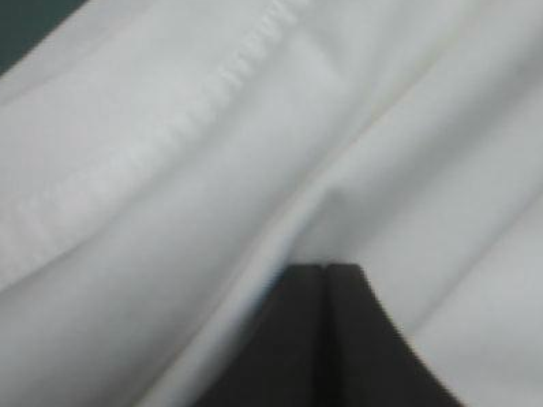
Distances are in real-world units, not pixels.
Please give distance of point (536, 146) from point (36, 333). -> Close to 10 cm.
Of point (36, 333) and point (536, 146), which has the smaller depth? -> Point (36, 333) is nearer the lens.
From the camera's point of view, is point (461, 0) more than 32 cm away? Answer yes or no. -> No.
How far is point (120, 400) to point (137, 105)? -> That's roughly 5 cm.
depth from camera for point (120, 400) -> I'd estimate 12 cm.
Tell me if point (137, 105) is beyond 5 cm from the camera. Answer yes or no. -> Yes.
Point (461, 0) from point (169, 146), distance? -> I get 6 cm.
